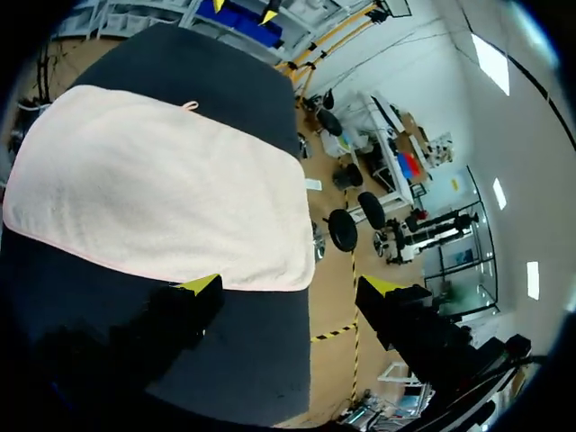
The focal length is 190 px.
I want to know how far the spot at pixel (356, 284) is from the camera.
173.8 cm.
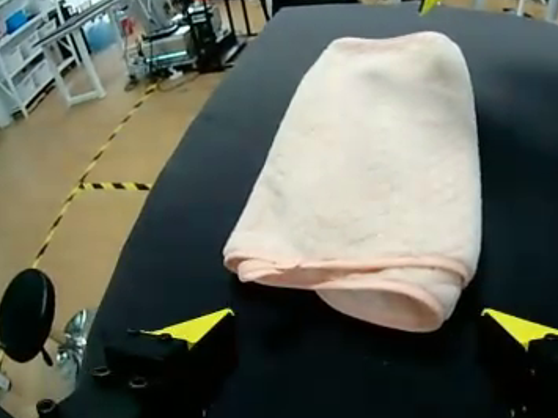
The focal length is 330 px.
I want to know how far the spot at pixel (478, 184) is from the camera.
21.6 cm.
